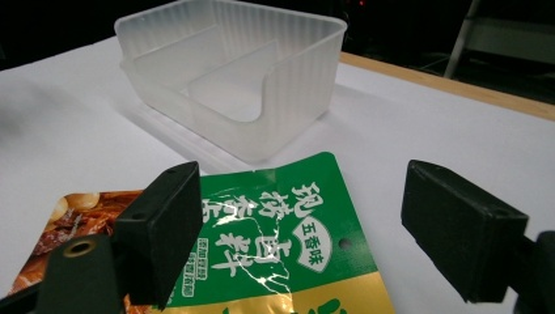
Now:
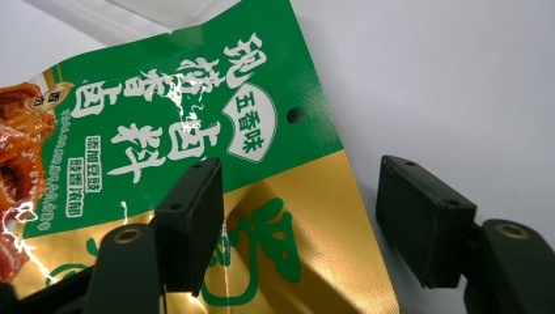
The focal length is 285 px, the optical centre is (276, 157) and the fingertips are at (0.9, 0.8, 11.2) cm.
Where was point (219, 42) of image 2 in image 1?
[287, 183]
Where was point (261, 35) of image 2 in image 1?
[318, 185]
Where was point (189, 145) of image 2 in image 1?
[268, 254]
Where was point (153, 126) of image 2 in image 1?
[244, 236]
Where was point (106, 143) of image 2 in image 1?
[212, 244]
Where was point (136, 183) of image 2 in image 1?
[232, 277]
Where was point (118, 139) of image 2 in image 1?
[220, 243]
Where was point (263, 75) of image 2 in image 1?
[321, 212]
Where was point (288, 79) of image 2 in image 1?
[338, 218]
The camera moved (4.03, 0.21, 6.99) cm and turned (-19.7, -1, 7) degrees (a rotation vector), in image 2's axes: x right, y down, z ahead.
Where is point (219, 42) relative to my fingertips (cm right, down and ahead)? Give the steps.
Same point in image 1: (287, 183)
Lens distortion: small
Corrected for the turn = (287, 183) rotated by (19.7, 1, -7) degrees = (289, 82)
Disparity in x = 289 − 219 = 70 px
Pixels from centre = 289 − 276 = 13 px
Depth = (focal length × move right − pixels from centre × move ahead) ÷ disparity = (285 × 4.03 − 13 × 6.99) ÷ 70 = (1148.55 − 90.87) ÷ 70 = 1057.68 ÷ 70 = 15.1 cm
Right of the camera = (x − centre x) × depth ÷ focal length = (219 − 276) × 15.1 ÷ 285 = -3.0 cm
Down from the camera = (y − centre y) × depth ÷ focal length = (42 − 157) × 15.1 ÷ 285 = -6.1 cm
From the fingertips = (right, down, depth) − fingertips = (-3.0, -6.1, 15.1) − (0.9, 0.8, 11.2) = (-3.9, -6.9, 3.9) cm
If I closed now, would that point be between the fingertips? no
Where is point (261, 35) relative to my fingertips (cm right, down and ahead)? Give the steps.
Same point in image 1: (318, 185)
Lens distortion: small
Corrected for the turn = (318, 185) rotated by (19.7, 1, -7) degrees = (321, 80)
Disparity in x = 321 − 261 = 60 px
Pixels from centre = 321 − 276 = 45 px
Depth = (focal length × move right − pixels from centre × move ahead) ÷ disparity = (285 × 4.03 − 45 × 6.99) ÷ 60 = (1148.55 − 314.55) ÷ 60 = 834 ÷ 60 = 13.9 cm
Right of the camera = (x − centre x) × depth ÷ focal length = (261 − 276) × 13.9 ÷ 285 = -0.7 cm
Down from the camera = (y − centre y) × depth ÷ focal length = (35 − 157) × 13.9 ÷ 285 = -6.0 cm
From the fingertips = (right, down, depth) − fingertips = (-0.7, -6.0, 13.9) − (0.9, 0.8, 11.2) = (-1.6, -6.8, 2.7) cm
If I closed now, would that point be between the fingertips? no
